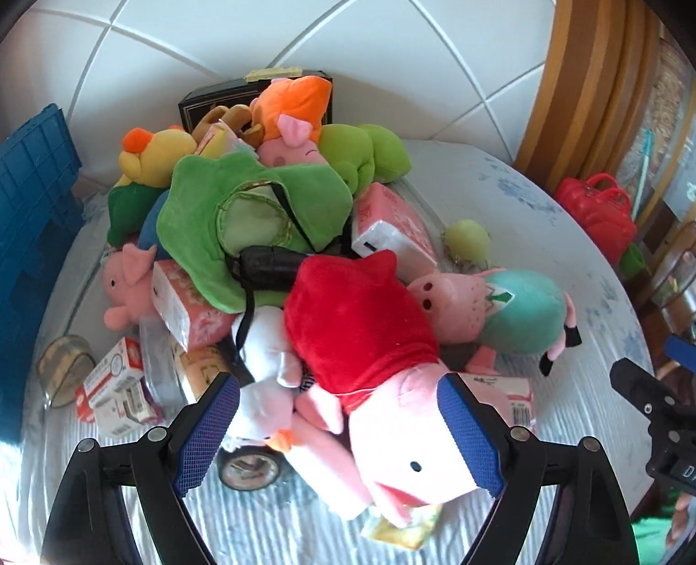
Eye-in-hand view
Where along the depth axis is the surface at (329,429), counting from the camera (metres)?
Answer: 0.199 metres
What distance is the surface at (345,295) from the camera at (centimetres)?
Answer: 17.9 centimetres
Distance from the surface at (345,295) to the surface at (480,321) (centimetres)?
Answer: 13.7 centimetres
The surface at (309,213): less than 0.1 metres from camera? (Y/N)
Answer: N
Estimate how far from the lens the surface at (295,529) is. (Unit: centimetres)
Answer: 17.6 centimetres
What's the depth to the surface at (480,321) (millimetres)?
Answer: 236 millimetres
